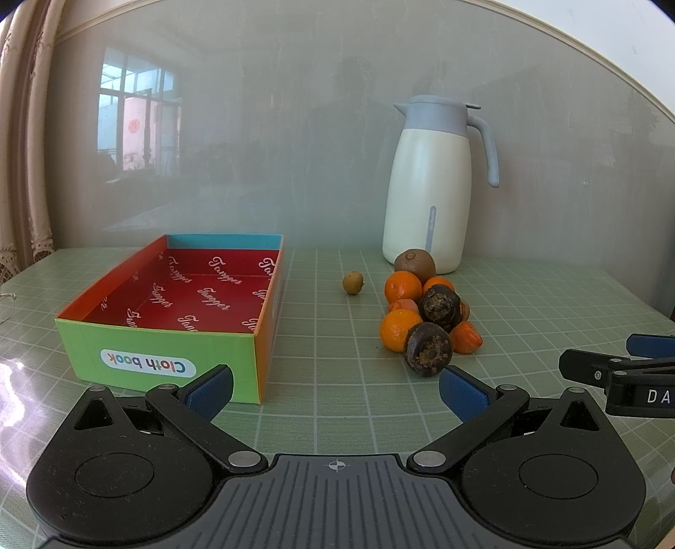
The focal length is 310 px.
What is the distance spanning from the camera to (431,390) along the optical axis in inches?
8.87

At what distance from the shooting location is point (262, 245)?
38.8 centimetres

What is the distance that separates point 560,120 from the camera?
1.506 feet

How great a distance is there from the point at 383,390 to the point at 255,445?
102 mm

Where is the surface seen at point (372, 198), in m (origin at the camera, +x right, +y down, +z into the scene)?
(0.061, -0.162, 0.529)

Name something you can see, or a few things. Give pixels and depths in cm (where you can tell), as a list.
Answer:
- cream jug (428, 190): 40.3 cm
- open colourful box (169, 338): 17.1 cm
- kiwi (414, 261): 35.2 cm
- curtain (21, 139)

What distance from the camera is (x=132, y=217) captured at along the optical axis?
518mm

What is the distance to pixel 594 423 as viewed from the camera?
6.2 cm

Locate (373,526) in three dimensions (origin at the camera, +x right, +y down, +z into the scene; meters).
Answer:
(0.006, 0.039, 0.042)

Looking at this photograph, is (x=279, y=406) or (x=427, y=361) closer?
(x=279, y=406)

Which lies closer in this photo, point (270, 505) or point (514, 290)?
point (270, 505)

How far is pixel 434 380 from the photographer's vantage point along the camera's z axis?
0.774 ft

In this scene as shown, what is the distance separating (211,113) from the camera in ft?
1.498

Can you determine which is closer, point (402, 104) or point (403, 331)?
point (403, 331)

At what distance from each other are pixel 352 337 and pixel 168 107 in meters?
0.519

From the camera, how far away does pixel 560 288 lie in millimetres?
434

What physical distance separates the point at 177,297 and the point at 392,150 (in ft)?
1.332

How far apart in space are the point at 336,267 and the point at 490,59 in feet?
1.618
